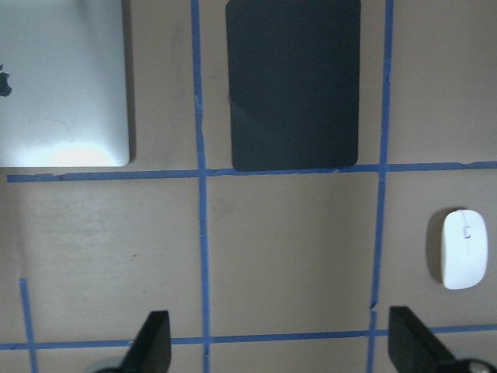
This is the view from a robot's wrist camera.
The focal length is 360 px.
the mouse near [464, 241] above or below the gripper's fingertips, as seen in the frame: above
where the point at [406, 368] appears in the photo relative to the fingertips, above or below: below
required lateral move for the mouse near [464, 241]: right
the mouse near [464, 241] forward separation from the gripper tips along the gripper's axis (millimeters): 315
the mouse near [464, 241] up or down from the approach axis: down
